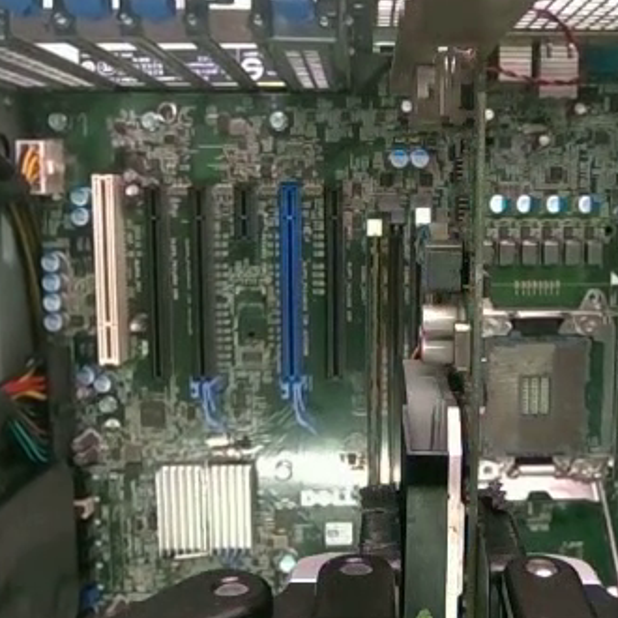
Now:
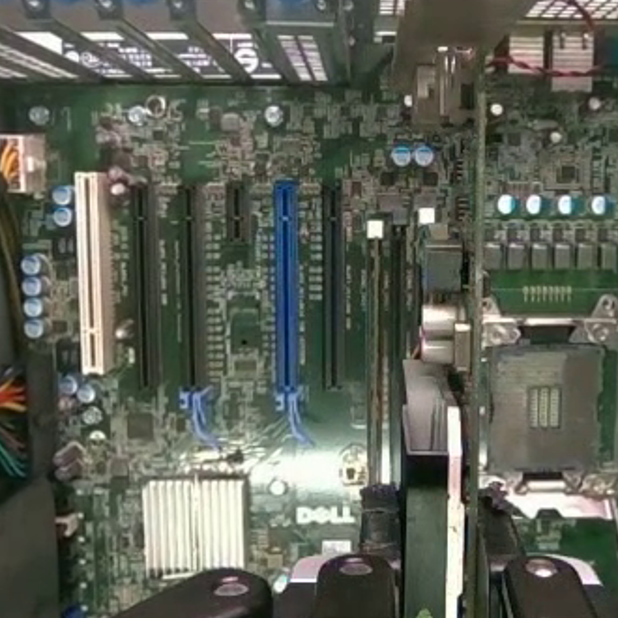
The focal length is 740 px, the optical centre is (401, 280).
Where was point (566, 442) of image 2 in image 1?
[555, 428]
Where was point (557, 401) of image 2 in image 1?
[546, 390]
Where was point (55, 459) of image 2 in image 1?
[73, 445]
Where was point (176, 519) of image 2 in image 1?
[187, 503]
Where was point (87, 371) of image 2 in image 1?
[103, 362]
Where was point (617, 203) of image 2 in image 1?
[602, 202]
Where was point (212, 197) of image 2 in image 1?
[221, 198]
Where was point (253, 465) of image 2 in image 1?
[260, 451]
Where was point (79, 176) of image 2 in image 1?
[95, 179]
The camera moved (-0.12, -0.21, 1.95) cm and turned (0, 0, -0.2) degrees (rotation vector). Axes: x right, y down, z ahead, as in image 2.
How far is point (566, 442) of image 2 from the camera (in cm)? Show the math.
In image 1: (555, 428)
Lens distortion: small
Without the rotation = (555, 428) rotated by (0, 0, 0.2) degrees = (554, 429)
Shift in y = 429 - 442 = -13 px
Pixels from centre = 429 - 280 = 149 px
Depth = (focal length · move down - pixels from centre · move ahead) / shift = (740 · (-0.21) - 149 · 1.95) / (-13) = (-155.4 - 290.55) / (-13) = -445.95 / (-13) = 34.3 cm
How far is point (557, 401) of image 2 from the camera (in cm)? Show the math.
In image 1: (546, 390)
Lens distortion: small
Without the rotation = (546, 390) rotated by (0, 0, 0.2) degrees = (546, 391)
Shift in x = 546 - 557 = -11 px
Pixels from centre = 546 - 401 = 145 px
Depth = (focal length · move right - pixels from centre · move ahead) / shift = (740 · (-0.12) - 145 · 1.95) / (-11) = (-88.8 - 282.75) / (-11) = -371.55 / (-11) = 33.8 cm
